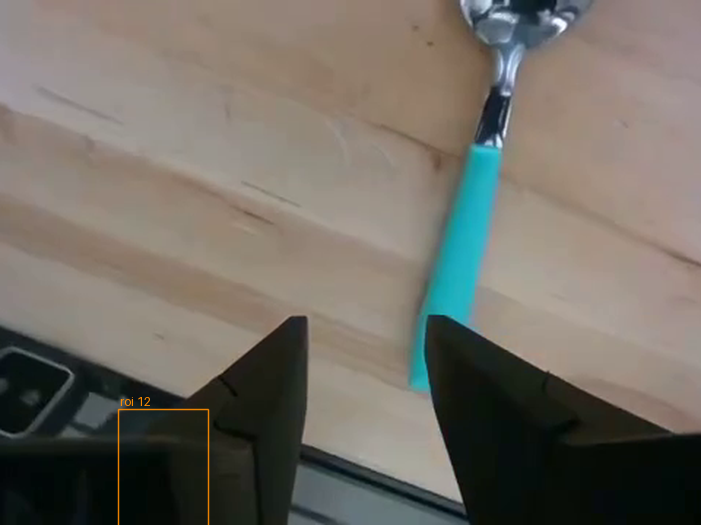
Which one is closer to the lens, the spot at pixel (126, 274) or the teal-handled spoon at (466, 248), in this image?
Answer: teal-handled spoon at (466, 248)
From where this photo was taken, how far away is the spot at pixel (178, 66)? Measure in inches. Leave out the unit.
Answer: 6
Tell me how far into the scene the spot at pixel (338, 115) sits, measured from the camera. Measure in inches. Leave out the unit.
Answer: 6
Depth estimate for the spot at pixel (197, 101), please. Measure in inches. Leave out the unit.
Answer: 7
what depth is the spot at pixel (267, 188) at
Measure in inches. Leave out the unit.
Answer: 7
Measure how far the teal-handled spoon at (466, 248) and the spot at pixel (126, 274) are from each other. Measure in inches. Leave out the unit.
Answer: 6
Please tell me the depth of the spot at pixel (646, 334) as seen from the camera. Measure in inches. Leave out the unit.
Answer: 7
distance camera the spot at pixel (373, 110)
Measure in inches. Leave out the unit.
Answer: 6
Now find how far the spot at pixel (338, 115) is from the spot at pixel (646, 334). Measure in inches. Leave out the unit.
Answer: 6
